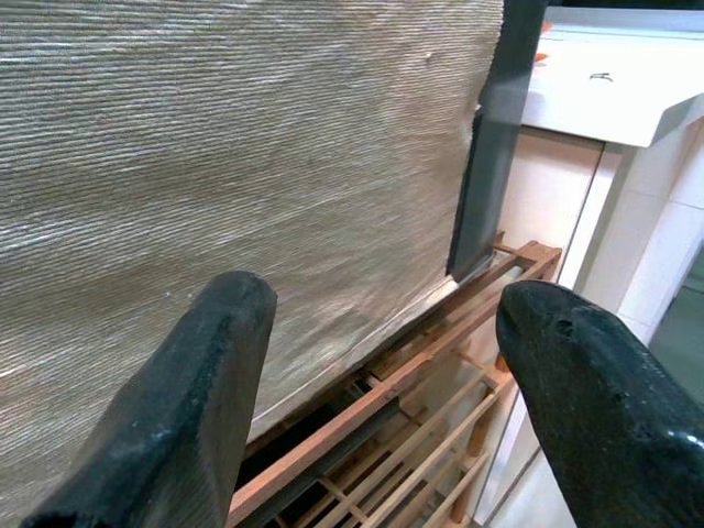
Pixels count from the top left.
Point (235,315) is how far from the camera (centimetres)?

7.6

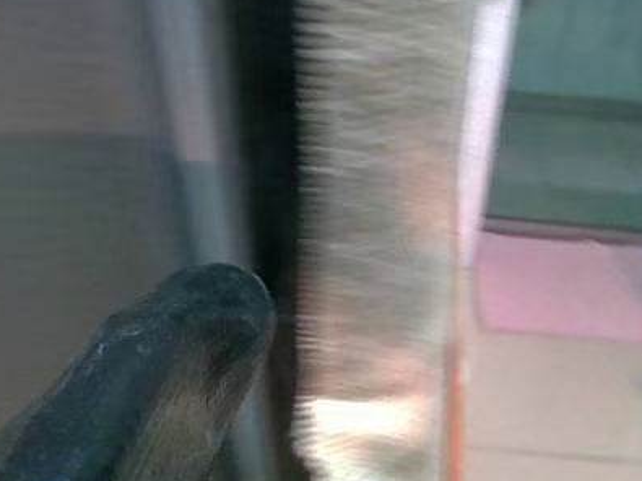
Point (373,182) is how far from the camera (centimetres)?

8.8

